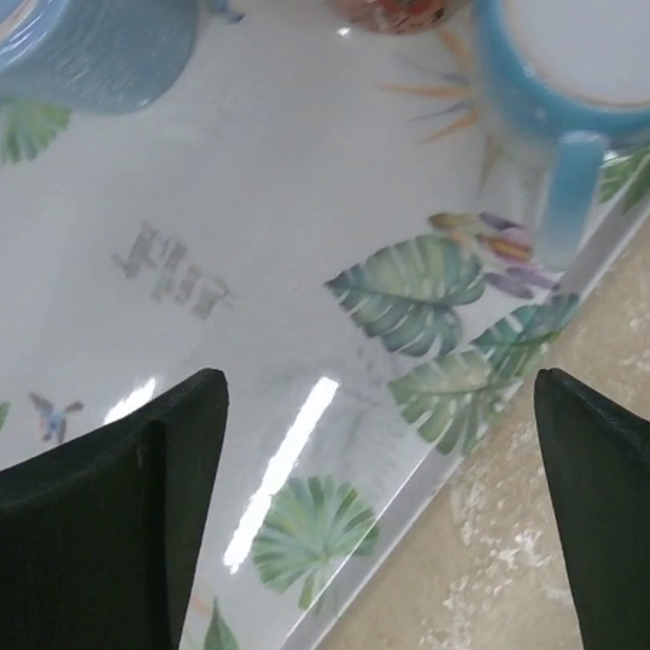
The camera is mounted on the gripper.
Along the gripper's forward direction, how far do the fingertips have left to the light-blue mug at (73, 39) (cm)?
That'd be 13 cm.
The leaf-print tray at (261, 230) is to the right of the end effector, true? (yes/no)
no
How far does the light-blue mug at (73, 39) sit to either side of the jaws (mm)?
Looks like 108 mm to the left.
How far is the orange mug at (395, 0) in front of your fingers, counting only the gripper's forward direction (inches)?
Something like 6 in.
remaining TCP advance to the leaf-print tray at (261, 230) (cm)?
Approx. 13 cm.
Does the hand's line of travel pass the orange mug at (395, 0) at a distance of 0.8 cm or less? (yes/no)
no
